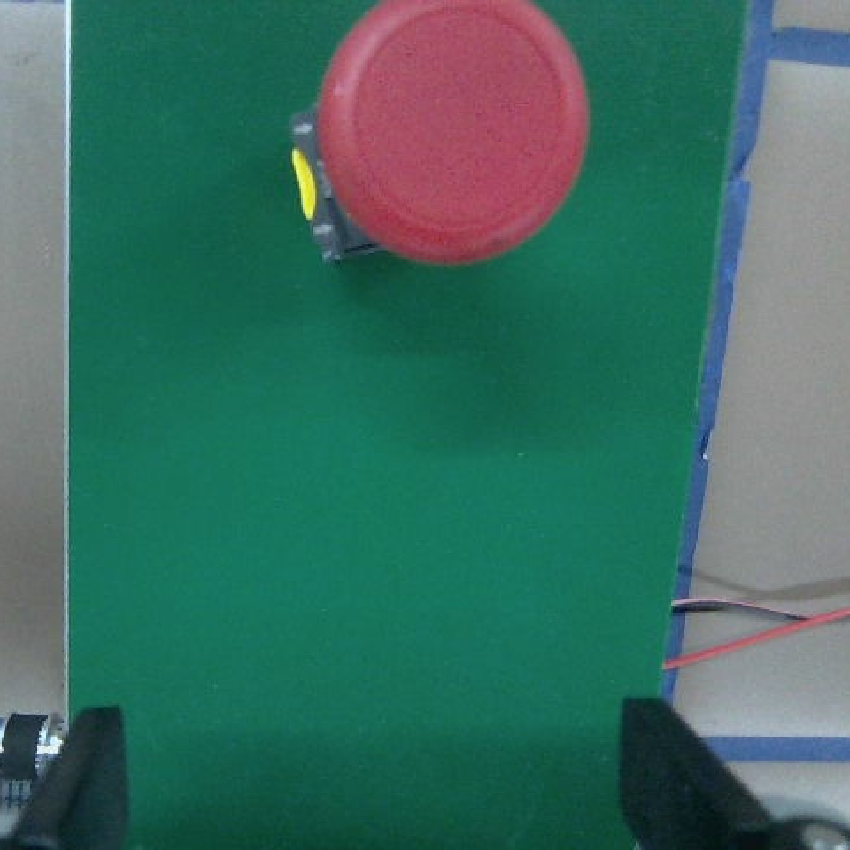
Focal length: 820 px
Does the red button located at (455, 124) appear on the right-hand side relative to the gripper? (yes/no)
yes

